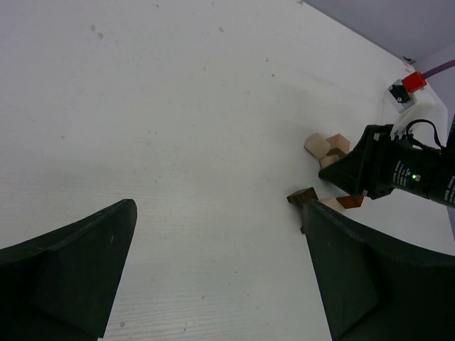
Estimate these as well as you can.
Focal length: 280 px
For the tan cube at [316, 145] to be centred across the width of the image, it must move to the left.
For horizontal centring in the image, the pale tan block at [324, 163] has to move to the left.
